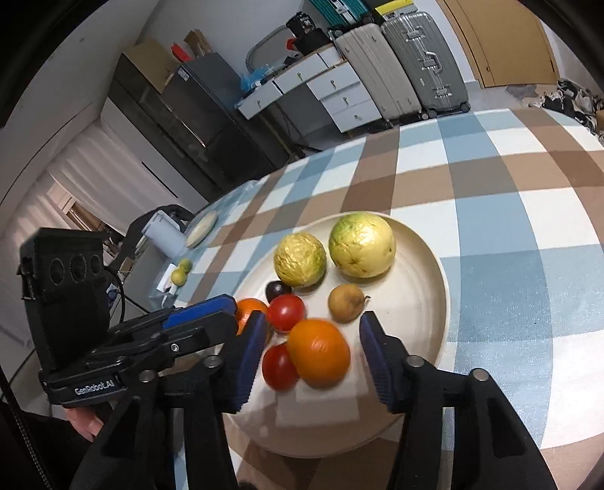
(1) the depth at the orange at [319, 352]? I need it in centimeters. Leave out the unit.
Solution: 12.7
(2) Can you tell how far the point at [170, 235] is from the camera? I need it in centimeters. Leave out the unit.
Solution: 97.4
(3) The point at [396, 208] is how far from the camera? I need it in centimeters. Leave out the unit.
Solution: 21.5
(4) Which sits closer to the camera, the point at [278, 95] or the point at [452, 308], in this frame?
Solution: point at [452, 308]
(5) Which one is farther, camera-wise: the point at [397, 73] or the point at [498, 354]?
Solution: point at [397, 73]
